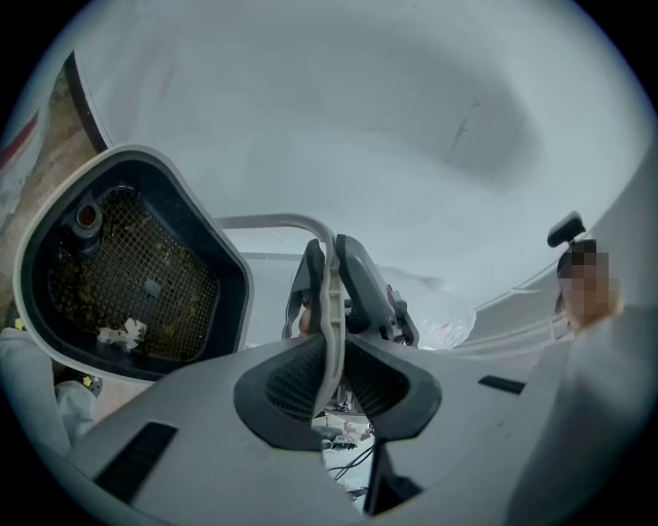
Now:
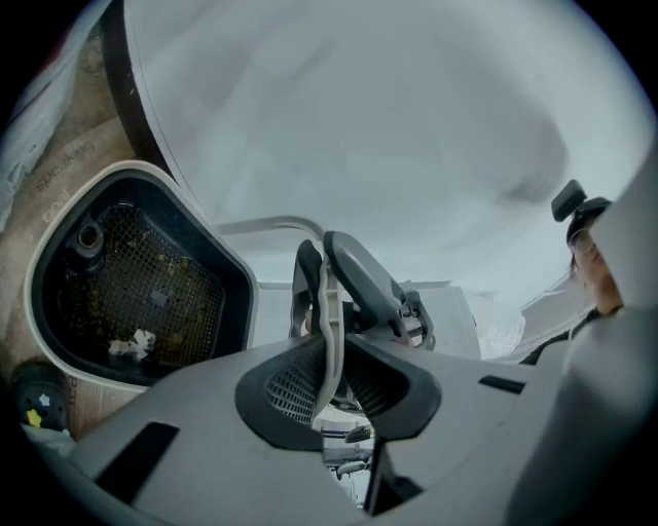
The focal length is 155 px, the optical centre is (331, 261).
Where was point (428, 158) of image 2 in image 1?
[266, 128]
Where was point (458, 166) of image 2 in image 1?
[301, 127]
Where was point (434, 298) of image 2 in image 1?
hidden
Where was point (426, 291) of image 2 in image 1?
hidden
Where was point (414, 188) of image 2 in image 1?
[268, 158]
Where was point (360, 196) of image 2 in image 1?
[230, 172]
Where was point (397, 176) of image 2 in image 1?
[248, 150]
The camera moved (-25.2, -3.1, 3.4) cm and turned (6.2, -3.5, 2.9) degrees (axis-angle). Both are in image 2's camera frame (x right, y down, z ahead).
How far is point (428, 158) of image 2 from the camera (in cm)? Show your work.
Match in image 1: (266, 128)
Lens distortion: too large to triangulate
Depth ≈ 19.0 cm
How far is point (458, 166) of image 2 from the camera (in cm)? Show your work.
Match in image 1: (301, 127)
Lens distortion: too large to triangulate
Depth ≈ 18.8 cm
